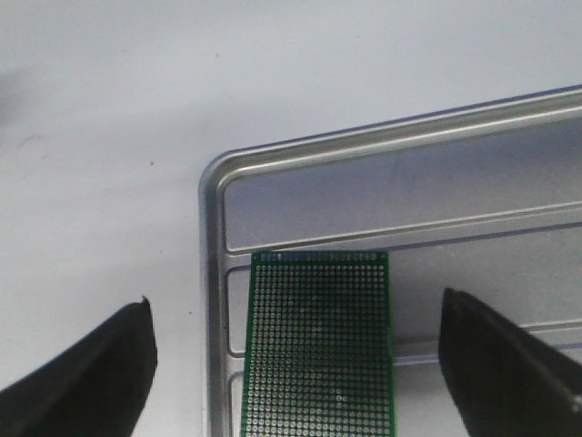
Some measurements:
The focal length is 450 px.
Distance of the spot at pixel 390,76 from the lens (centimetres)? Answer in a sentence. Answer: Relative to the camera, the spot at pixel 390,76 sits at a depth of 22.3 centimetres.
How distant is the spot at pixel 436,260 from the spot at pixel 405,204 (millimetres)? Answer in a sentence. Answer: From the spot at pixel 405,204 to the spot at pixel 436,260 it is 28 millimetres.
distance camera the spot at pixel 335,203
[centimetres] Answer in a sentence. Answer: The spot at pixel 335,203 lies at roughly 20.5 centimetres from the camera.
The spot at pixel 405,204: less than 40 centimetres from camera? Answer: Yes
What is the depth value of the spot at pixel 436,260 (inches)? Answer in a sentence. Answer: The spot at pixel 436,260 is at a depth of 7.4 inches.
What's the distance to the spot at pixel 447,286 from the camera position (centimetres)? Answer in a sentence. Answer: The depth of the spot at pixel 447,286 is 18.4 centimetres.
